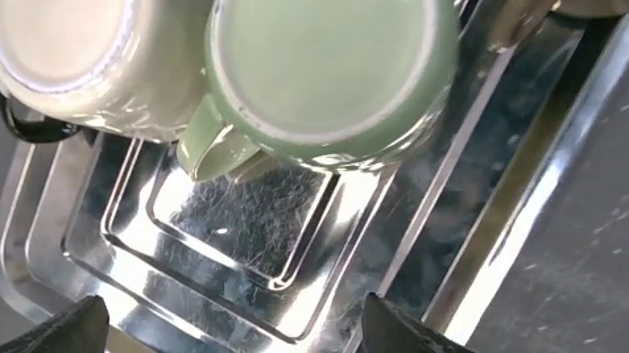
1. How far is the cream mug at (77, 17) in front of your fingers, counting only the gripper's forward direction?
104 millimetres forward.
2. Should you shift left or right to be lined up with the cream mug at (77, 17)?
From what I can see, left.
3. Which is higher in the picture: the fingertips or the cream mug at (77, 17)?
In the picture, the cream mug at (77, 17) appears higher than the fingertips.
